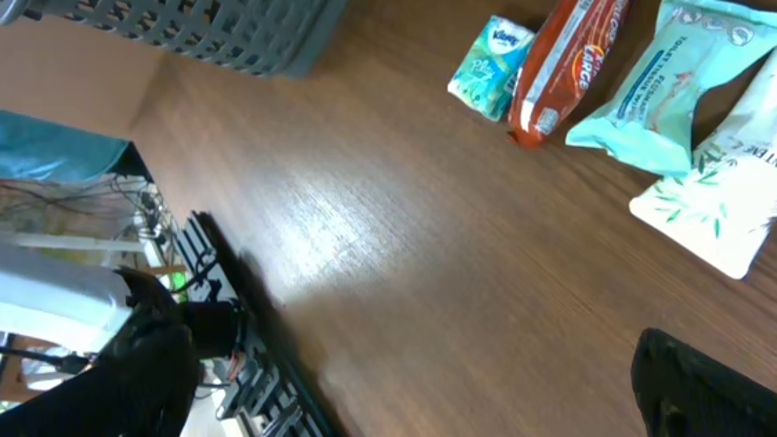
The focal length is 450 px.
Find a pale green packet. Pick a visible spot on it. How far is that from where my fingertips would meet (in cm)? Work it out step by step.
Where the fingertips would meet: at (412, 351), depth ≈ 9.5 cm
Pale green packet: at (716, 35), depth ≈ 26.9 cm
Forward = object depth - fingertip depth = 26.9 - 9.5 = 17.4 cm
Right of the fingertips ≈ 18.4 cm
Down from the fingertips ≈ -12.6 cm
Total distance = √(forward² + right² + down²) = √(17.4² + 18.4² + (-12.6)²) = 28.3 cm
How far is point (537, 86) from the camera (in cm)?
34.4
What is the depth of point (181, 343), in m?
0.09
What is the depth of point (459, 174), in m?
0.41
